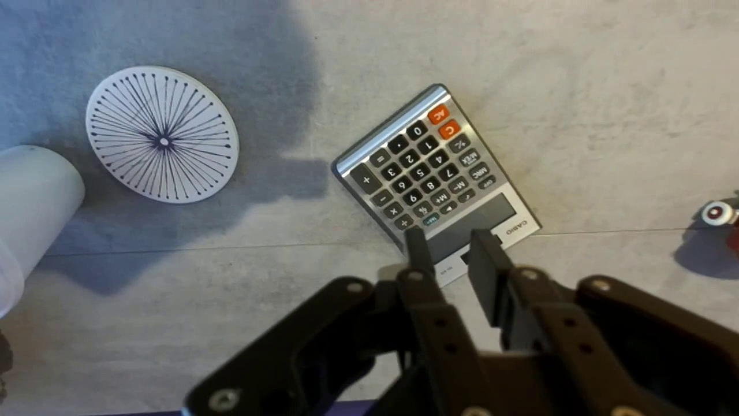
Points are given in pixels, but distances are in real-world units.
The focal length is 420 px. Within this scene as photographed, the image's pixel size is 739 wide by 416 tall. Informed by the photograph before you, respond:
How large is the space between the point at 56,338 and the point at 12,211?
0.231 m

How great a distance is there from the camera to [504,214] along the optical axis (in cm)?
34.2

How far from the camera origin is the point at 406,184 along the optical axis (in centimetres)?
32.7

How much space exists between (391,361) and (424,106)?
0.295 meters

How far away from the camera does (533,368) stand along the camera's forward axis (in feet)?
0.300

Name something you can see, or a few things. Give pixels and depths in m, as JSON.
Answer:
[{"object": "calculator", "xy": [436, 186], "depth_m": 0.328}, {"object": "table", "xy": [583, 132], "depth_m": 0.330}]

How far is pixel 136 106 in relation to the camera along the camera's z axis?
294mm

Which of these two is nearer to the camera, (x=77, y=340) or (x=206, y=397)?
(x=206, y=397)

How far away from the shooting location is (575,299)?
0.401 ft

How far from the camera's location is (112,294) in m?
0.391

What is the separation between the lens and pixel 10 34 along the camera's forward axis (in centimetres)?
27.4

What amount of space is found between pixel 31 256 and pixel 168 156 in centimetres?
10.5

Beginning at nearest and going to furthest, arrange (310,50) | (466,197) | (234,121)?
(310,50)
(234,121)
(466,197)

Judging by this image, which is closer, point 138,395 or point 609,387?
point 609,387

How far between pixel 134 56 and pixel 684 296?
0.532 meters

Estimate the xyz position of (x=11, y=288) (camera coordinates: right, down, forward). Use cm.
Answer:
(-20.8, 4.5, 24.4)

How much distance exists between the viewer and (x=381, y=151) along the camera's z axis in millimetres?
314

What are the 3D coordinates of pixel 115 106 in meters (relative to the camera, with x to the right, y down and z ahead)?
(-0.177, -0.072, 0.293)
